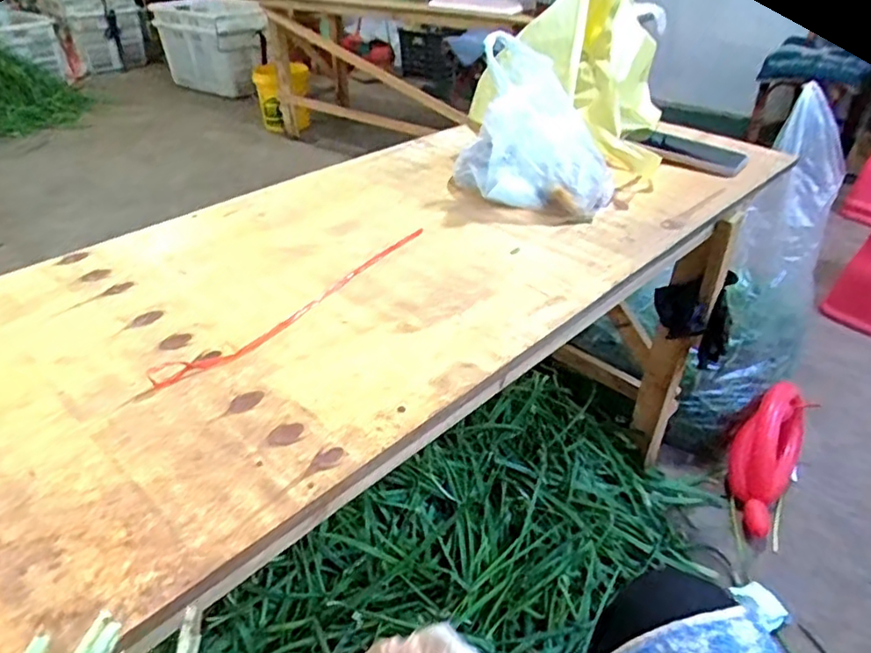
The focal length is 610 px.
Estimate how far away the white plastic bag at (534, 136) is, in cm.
72.9
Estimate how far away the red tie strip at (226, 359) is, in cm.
57.3
